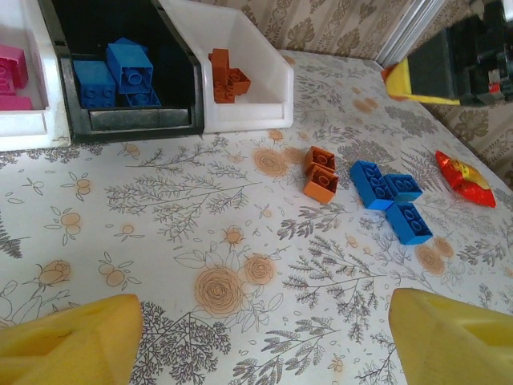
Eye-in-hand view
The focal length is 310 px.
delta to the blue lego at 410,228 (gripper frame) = Right: 16.9 centimeters, down: 11.7 centimeters and forward: 23.0 centimeters
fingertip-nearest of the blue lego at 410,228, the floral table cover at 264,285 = The floral table cover
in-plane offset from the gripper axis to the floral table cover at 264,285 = Right: 0.3 centimeters and down: 11.6 centimeters
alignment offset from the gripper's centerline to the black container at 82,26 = Left: 19.7 centimeters and up: 8.9 centimeters
